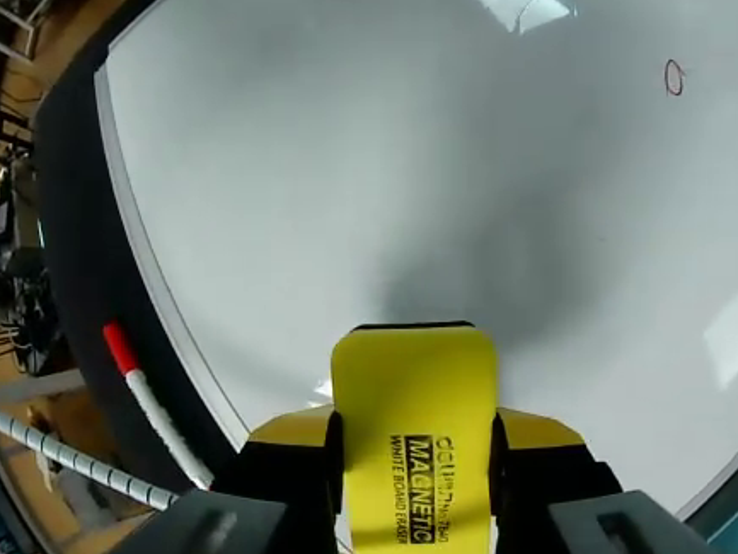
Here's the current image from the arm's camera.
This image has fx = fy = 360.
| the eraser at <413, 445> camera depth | 0.090m |
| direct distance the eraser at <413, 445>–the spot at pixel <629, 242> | 0.152m |
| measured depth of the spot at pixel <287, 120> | 0.184m |
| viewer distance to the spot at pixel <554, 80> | 0.158m |
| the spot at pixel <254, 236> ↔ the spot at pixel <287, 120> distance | 0.066m |
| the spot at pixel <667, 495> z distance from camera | 0.141m |
